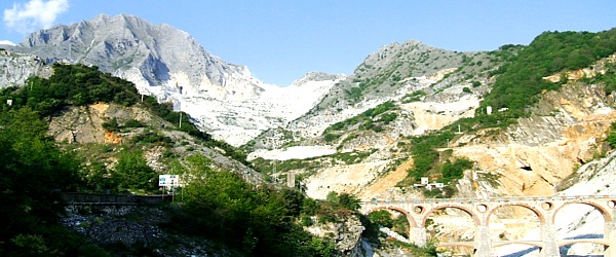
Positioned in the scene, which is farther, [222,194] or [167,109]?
[167,109]

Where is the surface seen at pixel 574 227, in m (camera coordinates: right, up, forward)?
(32.46, -12.07, 66.12)

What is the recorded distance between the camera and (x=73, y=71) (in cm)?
6197

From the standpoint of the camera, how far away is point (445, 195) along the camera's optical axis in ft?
255

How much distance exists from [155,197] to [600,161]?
68085mm

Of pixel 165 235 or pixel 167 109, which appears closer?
pixel 165 235

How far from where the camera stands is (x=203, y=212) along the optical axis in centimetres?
3072

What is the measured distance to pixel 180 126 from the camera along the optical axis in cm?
6175

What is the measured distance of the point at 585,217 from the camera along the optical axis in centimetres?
6625

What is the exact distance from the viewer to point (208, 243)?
28094mm

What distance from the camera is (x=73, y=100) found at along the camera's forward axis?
54.8m

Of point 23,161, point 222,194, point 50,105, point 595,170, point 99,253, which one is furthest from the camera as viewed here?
point 595,170

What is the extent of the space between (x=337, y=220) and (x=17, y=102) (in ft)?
109

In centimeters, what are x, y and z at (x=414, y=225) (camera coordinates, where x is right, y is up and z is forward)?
(1214, -1108, 6200)

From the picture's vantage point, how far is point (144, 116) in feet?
186

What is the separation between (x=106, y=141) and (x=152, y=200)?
963 inches

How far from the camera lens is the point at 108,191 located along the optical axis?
2773cm

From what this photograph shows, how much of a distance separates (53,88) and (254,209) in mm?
30816

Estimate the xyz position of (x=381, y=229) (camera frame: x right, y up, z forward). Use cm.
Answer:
(831, -1144, 6141)

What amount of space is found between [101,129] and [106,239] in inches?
1292

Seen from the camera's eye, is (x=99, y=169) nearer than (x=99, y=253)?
No

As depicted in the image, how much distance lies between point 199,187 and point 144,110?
2731 cm

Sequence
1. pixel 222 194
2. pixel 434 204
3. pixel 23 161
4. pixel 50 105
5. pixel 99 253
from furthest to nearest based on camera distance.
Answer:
pixel 434 204 > pixel 50 105 > pixel 222 194 > pixel 23 161 > pixel 99 253
